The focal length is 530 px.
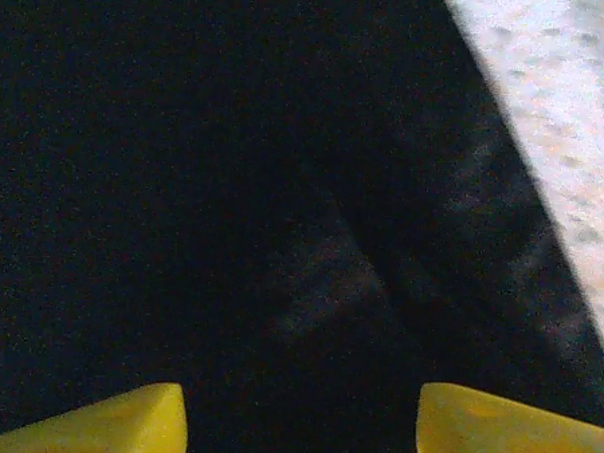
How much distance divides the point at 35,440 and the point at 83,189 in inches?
2.51

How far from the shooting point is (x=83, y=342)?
13.0 cm

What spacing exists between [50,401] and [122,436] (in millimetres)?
80

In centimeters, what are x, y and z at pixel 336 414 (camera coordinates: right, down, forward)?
(0.8, 4.6, 12.9)

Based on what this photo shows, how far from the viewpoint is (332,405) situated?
128 mm

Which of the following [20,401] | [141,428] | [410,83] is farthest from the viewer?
[20,401]

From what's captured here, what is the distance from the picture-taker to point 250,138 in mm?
112

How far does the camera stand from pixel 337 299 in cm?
12.1

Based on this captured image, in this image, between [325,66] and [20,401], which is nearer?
[325,66]

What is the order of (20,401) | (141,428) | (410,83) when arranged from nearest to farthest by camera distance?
(141,428) < (410,83) < (20,401)

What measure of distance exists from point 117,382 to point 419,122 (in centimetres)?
9.7

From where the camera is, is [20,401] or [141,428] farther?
[20,401]

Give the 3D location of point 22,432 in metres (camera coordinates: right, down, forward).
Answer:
(-0.038, 0.028, 0.072)

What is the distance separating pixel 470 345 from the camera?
0.120 meters

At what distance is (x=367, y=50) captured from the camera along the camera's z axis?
0.106 meters

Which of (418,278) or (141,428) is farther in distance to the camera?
(418,278)

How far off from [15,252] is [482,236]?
109mm

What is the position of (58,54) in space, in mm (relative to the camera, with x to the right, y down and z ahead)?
(-54, -38, 113)

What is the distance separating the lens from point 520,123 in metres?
0.107

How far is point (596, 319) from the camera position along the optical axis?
11.6cm

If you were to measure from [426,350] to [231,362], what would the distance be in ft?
0.151

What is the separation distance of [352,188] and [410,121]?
1.8 cm

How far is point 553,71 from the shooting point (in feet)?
0.342
